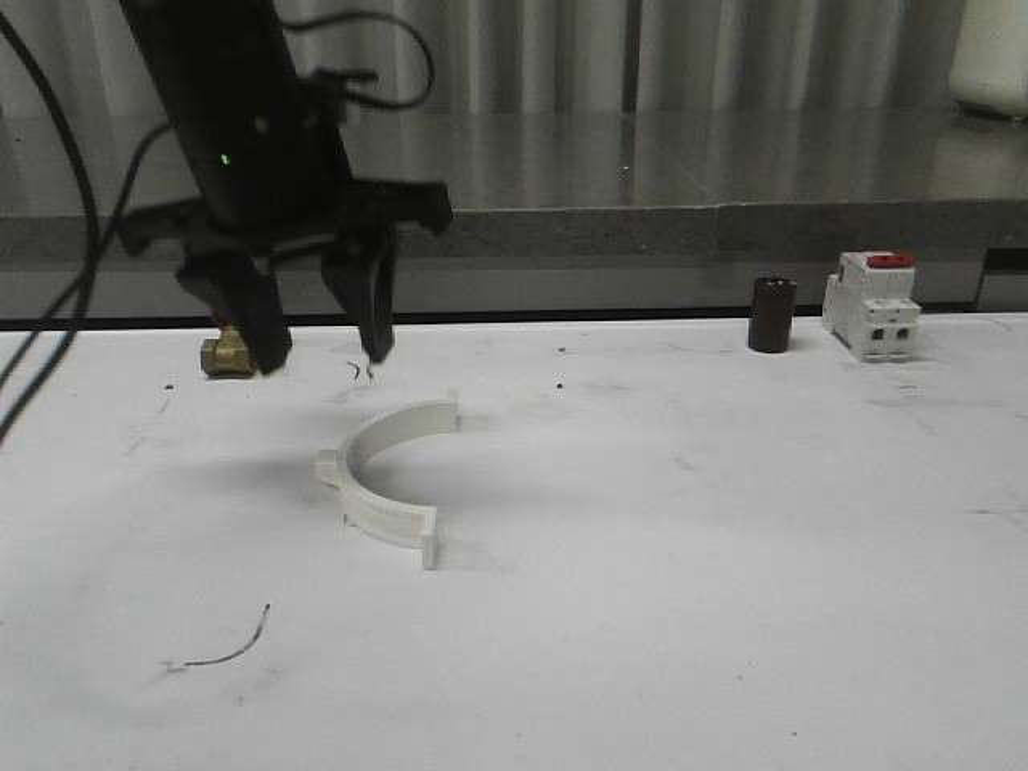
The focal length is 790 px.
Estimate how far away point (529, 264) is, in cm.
64.9
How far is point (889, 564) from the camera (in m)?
0.37
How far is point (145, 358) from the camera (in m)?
0.60
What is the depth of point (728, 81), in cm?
119.5
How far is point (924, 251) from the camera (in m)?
0.63
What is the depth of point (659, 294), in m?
0.66
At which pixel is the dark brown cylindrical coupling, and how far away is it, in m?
(770, 317), 0.578 m
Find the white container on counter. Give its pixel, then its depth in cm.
(990, 65), 101.3 cm
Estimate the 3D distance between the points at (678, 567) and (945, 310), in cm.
44.1
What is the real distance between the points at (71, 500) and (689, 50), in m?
1.14
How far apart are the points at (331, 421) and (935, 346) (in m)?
0.45
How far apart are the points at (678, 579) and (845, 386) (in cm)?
25.4
